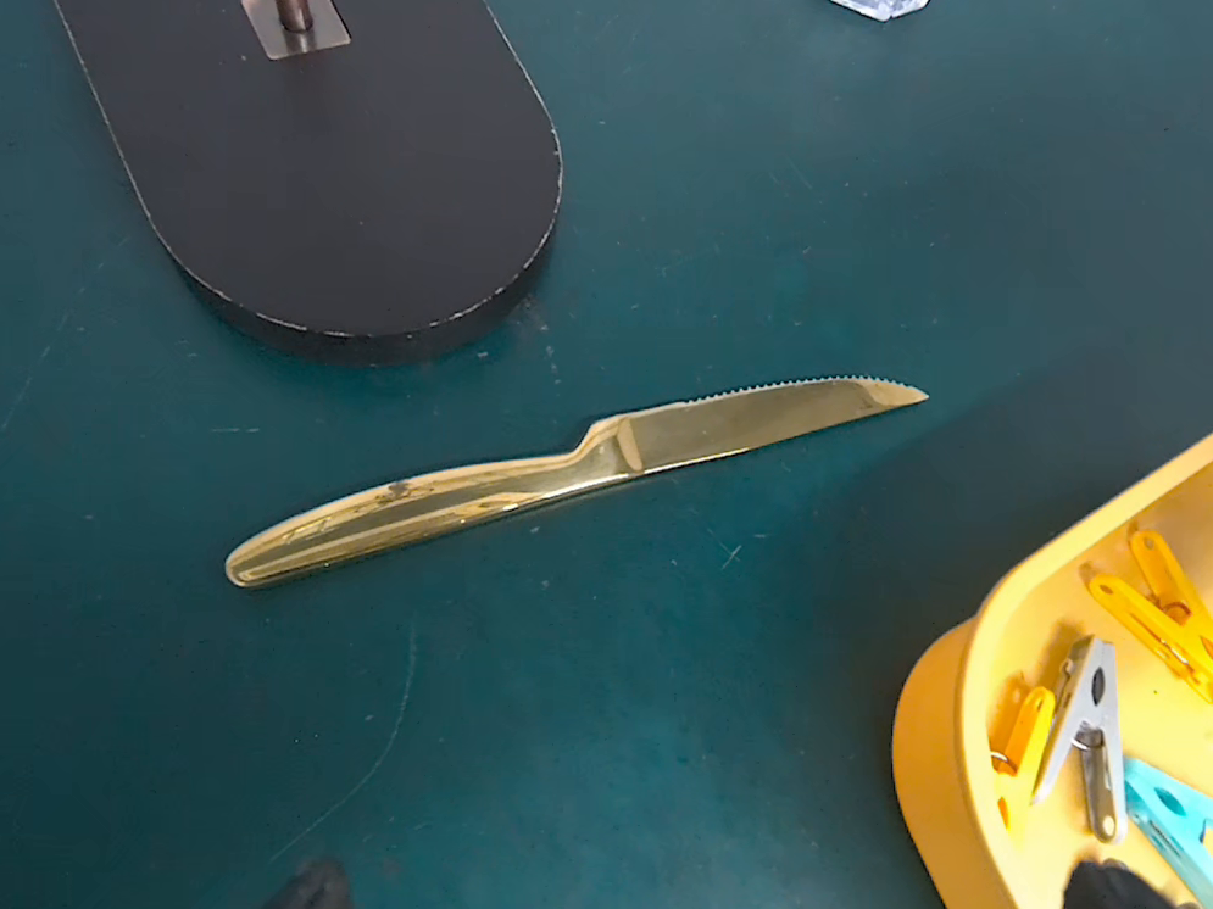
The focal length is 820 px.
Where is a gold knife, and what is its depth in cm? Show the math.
Position in the image: (633, 445)
Endpoints: (227, 559), (875, 379)
Size in pixels = √((875 - 227)² + (559 - 379)²) = 673 px
Real size ≈ 19.7 cm
Distance = focal length · real size / size in pixels = 820 · 19.7 / 673 = 24.0 cm
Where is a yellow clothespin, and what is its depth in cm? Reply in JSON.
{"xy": [1169, 622], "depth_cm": 26.6}
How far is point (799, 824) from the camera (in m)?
0.225
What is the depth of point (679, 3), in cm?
32.1
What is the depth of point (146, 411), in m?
0.218
